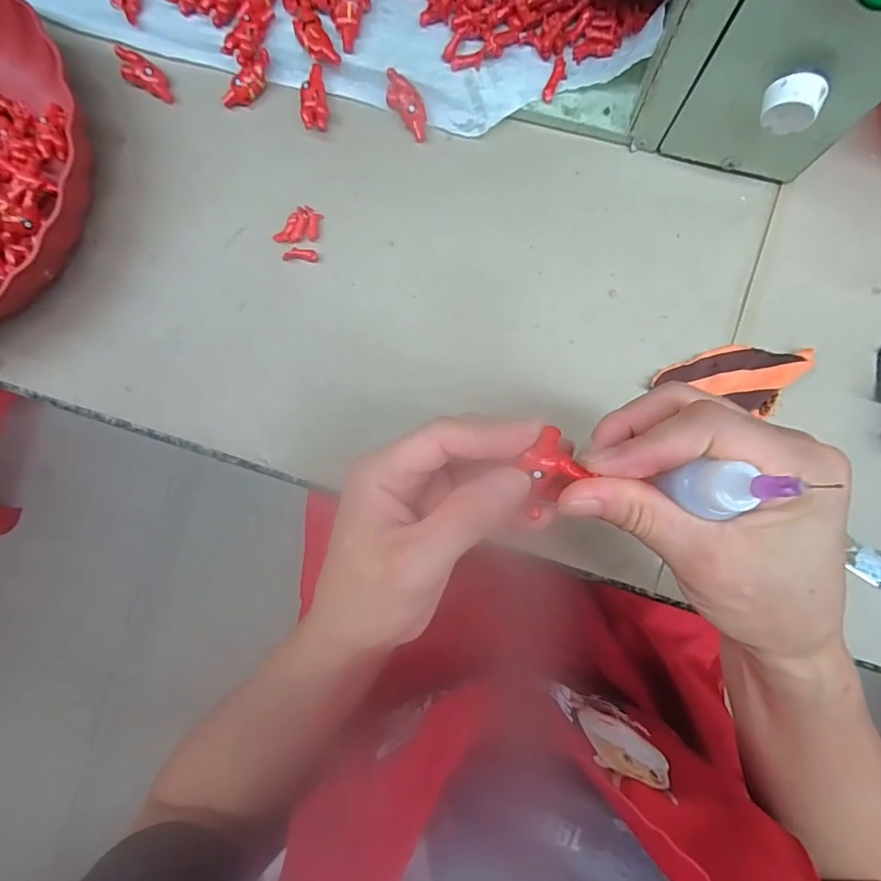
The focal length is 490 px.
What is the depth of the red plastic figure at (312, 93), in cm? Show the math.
Edge pixels: (314, 63), (318, 131)
True size ≈ 4.6 cm
Size in the image = √((318 − 314)² + (131 − 63)²) = 68 px
Distance = focal length × true size / size in the image = 490 × 4.6 / 68 = 33.1 cm
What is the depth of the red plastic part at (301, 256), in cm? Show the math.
Edge pixels: (283, 253), (320, 256)
True size ≈ 2.4 cm
Size in the image = √((320 − 283)² + (256 − 253)²) = 37 px
Distance = focal length × true size / size in the image = 490 × 2.4 / 37 = 31.8 cm
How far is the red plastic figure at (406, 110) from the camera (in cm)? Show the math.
Edge pixels: (390, 68), (422, 142)
True size ≈ 5.2 cm
Size in the image = √((422 − 390)² + (142 − 68)²) = 81 px
Distance = focal length × true size / size in the image = 490 × 5.2 / 81 = 31.5 cm
